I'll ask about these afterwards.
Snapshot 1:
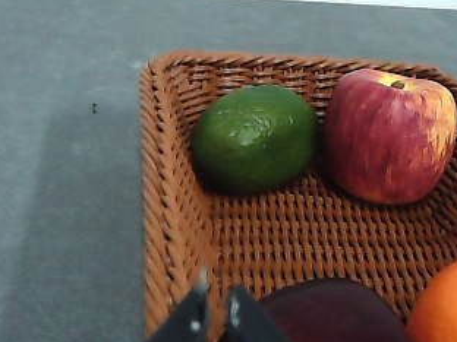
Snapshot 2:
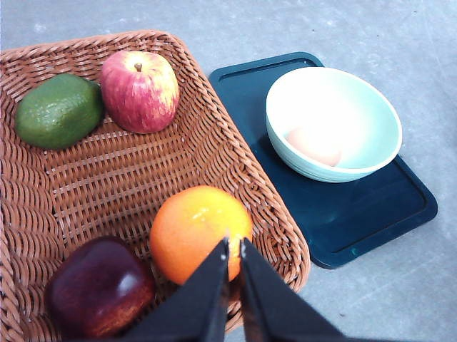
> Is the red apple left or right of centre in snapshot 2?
left
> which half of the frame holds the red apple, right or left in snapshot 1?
right
